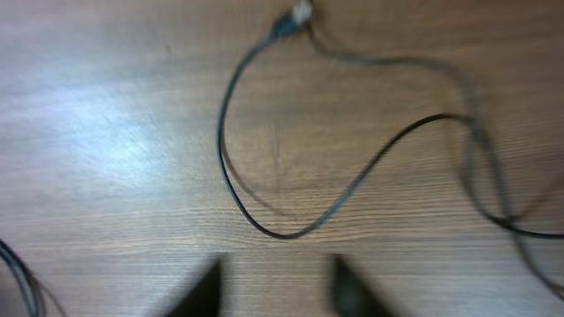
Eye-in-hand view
How far does the camera sit from the point at x=332, y=151? Roughly is fine. 240 millimetres
How far are the point at x=332, y=151 and the point at x=219, y=203 from each other? Roughly is fine. 102 millimetres
How distant is the point at x=337, y=78 from the point at x=518, y=150? Roughly is fine. 139 millimetres
For this image, determine the depth of the point at x=205, y=238. Roughly is fine. 265 millimetres
Need depth of the point at x=518, y=150 from the camera. Roughly is fine. 221 millimetres
